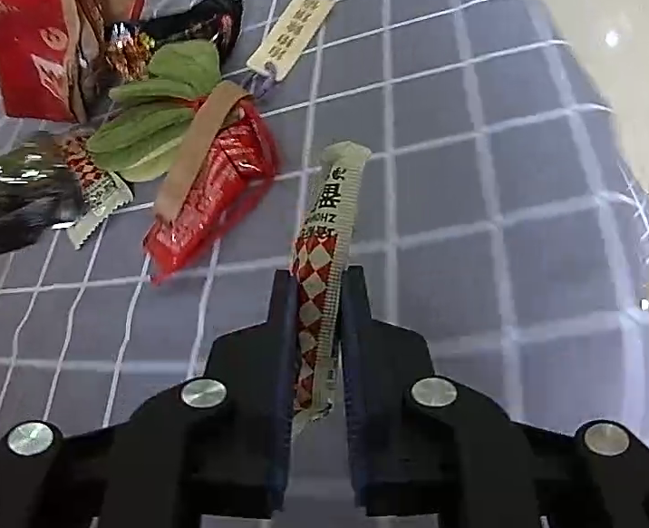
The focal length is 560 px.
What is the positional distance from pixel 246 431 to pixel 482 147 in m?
0.14

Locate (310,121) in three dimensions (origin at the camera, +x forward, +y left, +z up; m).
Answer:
(0.221, 0.006, 0.058)

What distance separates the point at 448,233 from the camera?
0.17 m

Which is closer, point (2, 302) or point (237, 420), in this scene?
point (237, 420)

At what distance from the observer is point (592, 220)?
15.0cm

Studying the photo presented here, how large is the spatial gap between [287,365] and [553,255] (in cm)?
9.7

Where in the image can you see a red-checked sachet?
[325,255]

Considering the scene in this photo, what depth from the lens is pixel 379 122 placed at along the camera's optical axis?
0.20m

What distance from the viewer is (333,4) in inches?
10.04

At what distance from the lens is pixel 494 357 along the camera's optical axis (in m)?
0.14

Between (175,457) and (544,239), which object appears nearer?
(175,457)

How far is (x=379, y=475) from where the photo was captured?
0.07 meters

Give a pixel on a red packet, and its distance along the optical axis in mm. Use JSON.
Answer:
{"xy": [215, 184], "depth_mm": 203}

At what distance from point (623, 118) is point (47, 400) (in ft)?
3.49

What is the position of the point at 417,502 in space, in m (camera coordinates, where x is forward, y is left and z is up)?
(0.069, -0.012, -0.032)

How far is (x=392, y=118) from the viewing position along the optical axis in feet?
0.67

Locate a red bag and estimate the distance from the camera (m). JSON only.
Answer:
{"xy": [33, 57], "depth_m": 0.252}

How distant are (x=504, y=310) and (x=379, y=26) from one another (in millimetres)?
149

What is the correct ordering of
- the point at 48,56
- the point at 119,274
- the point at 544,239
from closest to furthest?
the point at 544,239 < the point at 119,274 < the point at 48,56

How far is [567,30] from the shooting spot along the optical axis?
111.9 centimetres
